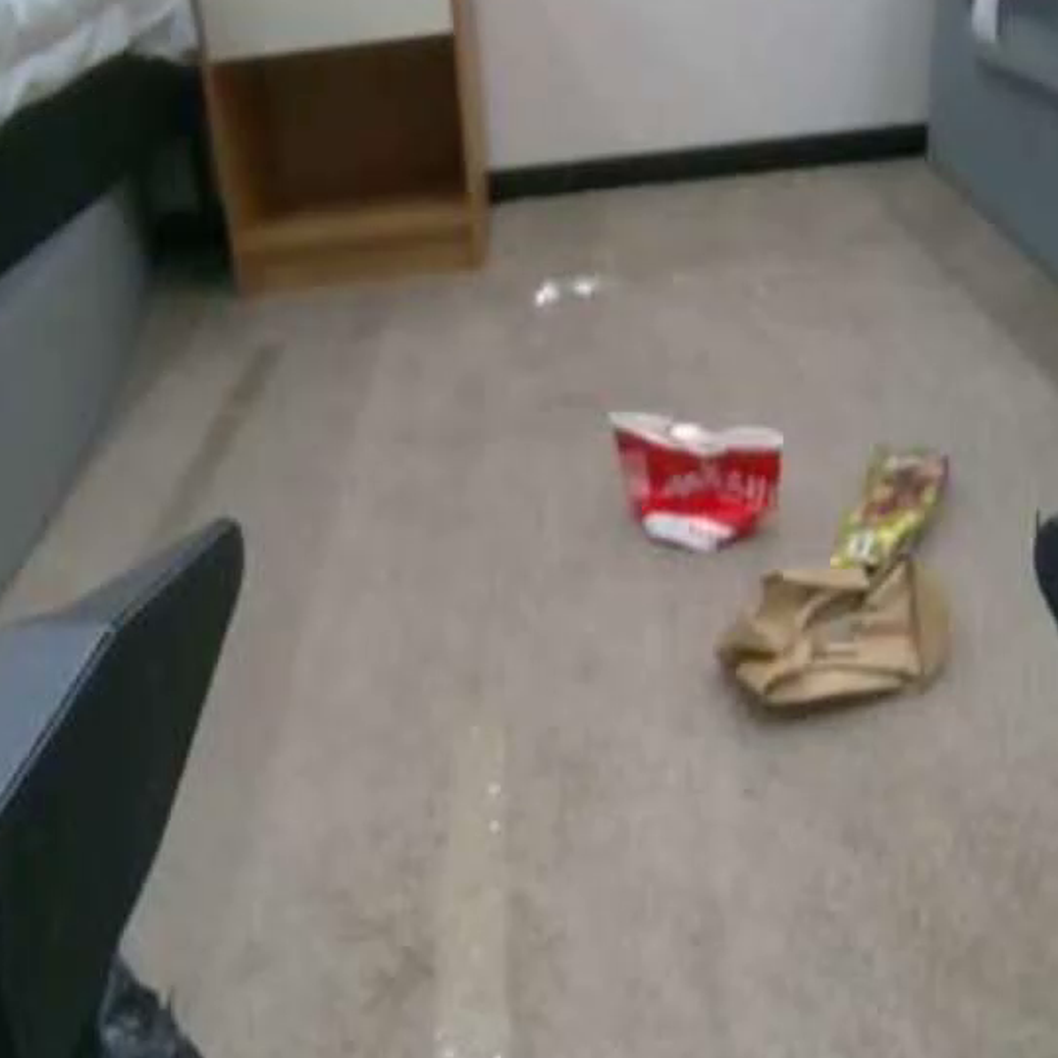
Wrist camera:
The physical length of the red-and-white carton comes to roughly 14.6 cm.
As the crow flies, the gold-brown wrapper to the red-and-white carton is 17.7 cm.
